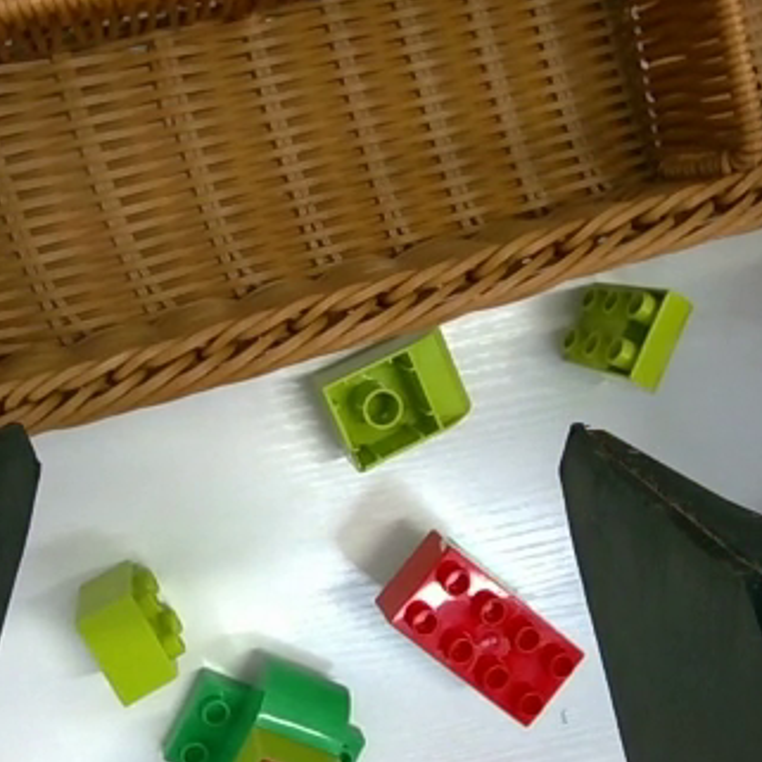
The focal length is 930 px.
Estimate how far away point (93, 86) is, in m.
0.285
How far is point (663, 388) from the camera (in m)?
0.346
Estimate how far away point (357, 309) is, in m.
0.257
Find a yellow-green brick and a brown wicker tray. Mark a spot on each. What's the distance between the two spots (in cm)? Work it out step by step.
Yellow-green brick: pixel (124, 620), depth ≈ 28.2 cm
Brown wicker tray: pixel (129, 86), depth ≈ 28.8 cm
Gap in the image plane ≈ 16.4 cm
Depth gap = 28.8 - 28.2 = 0.6 cm
Total distance = √(gap in the image plane² + depth gap²) = √(16.4² + 0.6²) = 16.4 cm
